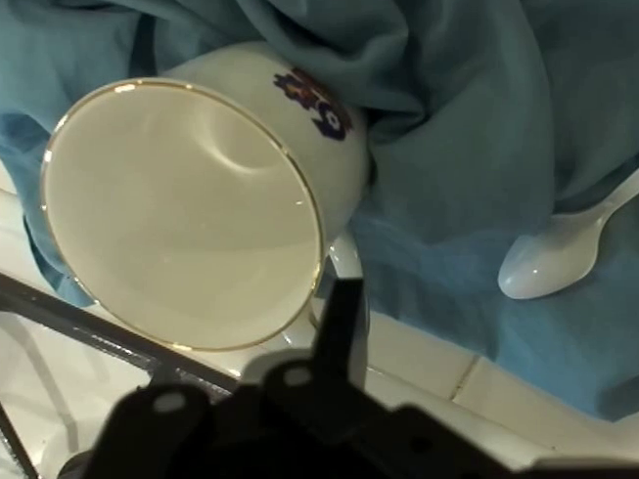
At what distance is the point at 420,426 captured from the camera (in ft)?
0.311

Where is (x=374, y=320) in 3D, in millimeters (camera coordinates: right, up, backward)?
(27, -39, -349)

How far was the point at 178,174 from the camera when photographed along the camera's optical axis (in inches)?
8.86

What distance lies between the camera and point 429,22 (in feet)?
0.782

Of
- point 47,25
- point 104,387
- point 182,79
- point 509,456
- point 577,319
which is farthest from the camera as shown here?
point 104,387

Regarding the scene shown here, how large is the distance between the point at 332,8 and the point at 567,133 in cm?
10.1

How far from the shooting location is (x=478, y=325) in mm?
319

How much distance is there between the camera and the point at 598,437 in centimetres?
35.1

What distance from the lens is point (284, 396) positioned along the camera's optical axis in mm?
114

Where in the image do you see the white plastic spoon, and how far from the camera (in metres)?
(570, 250), 0.282 metres

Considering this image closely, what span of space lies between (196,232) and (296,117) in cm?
4.8

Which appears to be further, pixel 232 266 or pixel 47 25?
pixel 47 25

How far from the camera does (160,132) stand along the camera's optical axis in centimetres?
21.8

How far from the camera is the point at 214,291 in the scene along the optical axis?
0.791ft

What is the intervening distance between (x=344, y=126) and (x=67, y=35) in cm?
10.2

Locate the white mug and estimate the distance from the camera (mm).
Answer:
(179, 212), 232 mm

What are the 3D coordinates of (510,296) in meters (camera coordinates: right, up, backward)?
(0.083, -0.025, -0.306)

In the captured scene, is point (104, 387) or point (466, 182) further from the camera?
point (104, 387)

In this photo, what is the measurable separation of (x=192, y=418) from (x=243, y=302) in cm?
13.0
